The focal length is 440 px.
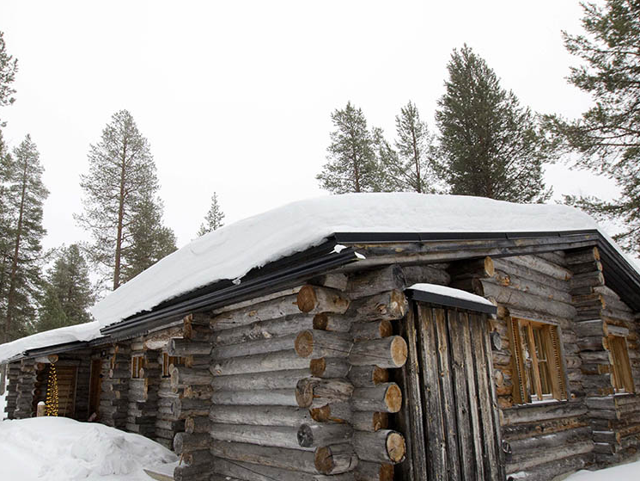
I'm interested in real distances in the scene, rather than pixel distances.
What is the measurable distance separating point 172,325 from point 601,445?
8761mm

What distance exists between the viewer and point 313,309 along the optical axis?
4.86 m

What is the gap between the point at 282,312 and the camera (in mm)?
5805

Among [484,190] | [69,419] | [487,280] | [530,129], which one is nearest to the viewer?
[487,280]

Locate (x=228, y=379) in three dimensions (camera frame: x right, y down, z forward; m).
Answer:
(-1.46, 2.21, 6.65)

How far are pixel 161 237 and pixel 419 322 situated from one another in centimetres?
1997

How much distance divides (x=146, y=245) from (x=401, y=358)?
1957cm

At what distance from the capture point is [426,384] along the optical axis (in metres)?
5.14

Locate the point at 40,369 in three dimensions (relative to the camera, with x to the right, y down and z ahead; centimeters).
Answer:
(-1006, 463, 1439)

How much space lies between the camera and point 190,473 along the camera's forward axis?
6.49 meters

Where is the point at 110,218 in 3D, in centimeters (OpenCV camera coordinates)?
(-1097, -110, 2185)

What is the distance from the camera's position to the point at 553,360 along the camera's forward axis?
27.9 ft

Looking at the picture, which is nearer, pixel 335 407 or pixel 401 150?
pixel 335 407

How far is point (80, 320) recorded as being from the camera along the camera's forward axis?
26.6 m

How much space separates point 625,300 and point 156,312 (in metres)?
11.7

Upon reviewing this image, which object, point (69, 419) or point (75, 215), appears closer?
point (69, 419)

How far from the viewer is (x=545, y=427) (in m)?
7.51

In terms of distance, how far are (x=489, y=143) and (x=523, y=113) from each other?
2042mm

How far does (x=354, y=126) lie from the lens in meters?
22.5

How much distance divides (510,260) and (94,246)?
20239 millimetres

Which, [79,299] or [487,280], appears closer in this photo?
[487,280]

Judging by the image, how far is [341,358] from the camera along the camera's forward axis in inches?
203

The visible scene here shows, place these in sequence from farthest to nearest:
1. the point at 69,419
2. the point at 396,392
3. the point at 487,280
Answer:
1. the point at 69,419
2. the point at 487,280
3. the point at 396,392
